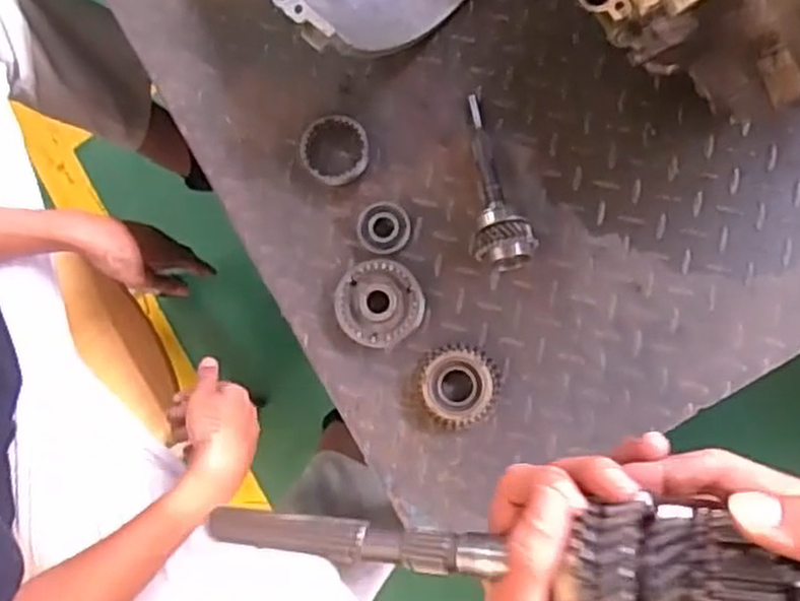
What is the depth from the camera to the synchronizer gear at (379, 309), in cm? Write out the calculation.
Edges: (333, 304), (425, 304)
True size across the line of sight ≈ 8.7 cm
Size in pixels = 425 − 333 = 92 px
Focal length ≈ 780 px
Depth = focal length × true size / size in pixels = 780 × 8.7 / 92 = 73.8 cm
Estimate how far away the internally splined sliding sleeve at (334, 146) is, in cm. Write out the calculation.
Edges: (334, 114), (334, 186)
True size across the line of sight ≈ 7.0 cm
Size in pixels = 186 − 114 = 72 px
Depth = focal length × true size / size in pixels = 780 × 7.0 / 72 = 75.8 cm
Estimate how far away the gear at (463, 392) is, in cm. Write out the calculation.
Edges: (457, 345), (457, 428)
True size across the line of sight ≈ 7.7 cm
Size in pixels = 428 − 345 = 83 px
Depth = focal length × true size / size in pixels = 780 × 7.7 / 83 = 72.4 cm
